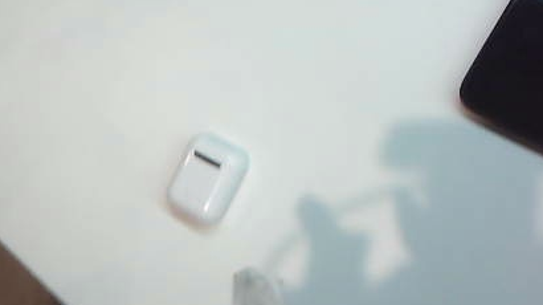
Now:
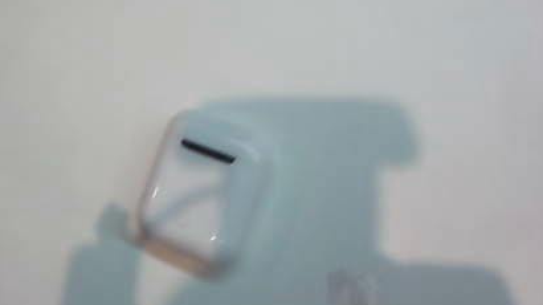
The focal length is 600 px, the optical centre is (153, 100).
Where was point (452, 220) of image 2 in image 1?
[341, 214]
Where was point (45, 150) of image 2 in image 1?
[121, 149]
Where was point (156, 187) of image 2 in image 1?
[177, 178]
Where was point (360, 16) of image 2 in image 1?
[311, 87]
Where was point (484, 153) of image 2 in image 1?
[365, 177]
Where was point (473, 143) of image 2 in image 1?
[360, 171]
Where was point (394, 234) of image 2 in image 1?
[308, 218]
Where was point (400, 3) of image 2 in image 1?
[335, 81]
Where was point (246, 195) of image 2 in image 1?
[226, 187]
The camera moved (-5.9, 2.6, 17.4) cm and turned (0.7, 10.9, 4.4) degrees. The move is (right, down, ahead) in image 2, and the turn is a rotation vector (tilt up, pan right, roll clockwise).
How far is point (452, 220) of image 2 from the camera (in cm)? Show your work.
In image 1: (341, 214)
Lens distortion: small
Corrected for the turn = (341, 214) rotated by (-0.7, -10.9, -4.4) degrees = (230, 207)
Disparity in x = 230 - 452 = -222 px
Pixels from centre = 230 - 153 = 77 px
Depth = (focal length * move right - pixels from centre * move ahead) / disparity = (600 * (-5.9) - 77 * 17.4) / (-222) = (-3540 - 1339.8) / (-222) = -4879.8 / (-222) = 22.0 cm
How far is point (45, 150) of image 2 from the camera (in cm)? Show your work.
In image 1: (121, 149)
Lens distortion: small
Corrected for the turn = (121, 149) rotated by (-0.7, -10.9, -4.4) degrees = (8, 165)
Disparity in x = 8 - 45 = -37 px
Pixels from centre = 8 - 153 = -145 px
Depth = (focal length * move right - pixels from centre * move ahead) / disparity = (600 * (-5.9) - (-145) * 17.4) / (-37) = (-3540 - (-2523)) / (-37) = -1017 / (-37) = 27.5 cm
